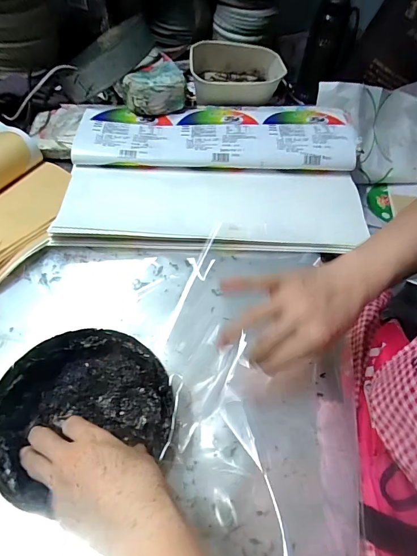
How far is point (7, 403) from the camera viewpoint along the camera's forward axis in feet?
1.226

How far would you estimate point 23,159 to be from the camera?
0.618m

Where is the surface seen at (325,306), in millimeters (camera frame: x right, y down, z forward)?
(108, 26, 336)

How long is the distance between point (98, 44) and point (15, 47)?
164 millimetres

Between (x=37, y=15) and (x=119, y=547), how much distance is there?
2.546 ft

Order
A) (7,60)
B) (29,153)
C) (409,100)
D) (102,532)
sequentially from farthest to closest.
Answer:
(409,100) → (7,60) → (29,153) → (102,532)

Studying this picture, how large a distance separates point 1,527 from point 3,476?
0.201ft

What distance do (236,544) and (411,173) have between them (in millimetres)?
787

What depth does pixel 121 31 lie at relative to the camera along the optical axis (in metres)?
0.709

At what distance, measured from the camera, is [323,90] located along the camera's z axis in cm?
68.2

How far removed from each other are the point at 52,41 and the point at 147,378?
66.4 centimetres

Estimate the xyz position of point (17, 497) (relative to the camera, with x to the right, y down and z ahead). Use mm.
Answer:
(-172, 198, 328)

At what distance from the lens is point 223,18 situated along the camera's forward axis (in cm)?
75.2

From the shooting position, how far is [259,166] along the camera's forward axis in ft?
2.058

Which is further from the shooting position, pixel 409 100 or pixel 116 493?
pixel 409 100

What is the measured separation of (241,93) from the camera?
684mm

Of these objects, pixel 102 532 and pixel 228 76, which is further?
pixel 228 76

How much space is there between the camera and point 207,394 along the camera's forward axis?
16.96 inches

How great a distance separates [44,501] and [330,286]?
1.082ft

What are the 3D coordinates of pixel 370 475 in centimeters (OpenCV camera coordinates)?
(17.5, 21.4, 39.5)

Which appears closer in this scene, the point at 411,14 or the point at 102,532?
the point at 102,532

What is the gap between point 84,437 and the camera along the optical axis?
31.6 cm

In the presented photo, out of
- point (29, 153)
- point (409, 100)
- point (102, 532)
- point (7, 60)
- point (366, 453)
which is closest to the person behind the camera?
point (102, 532)
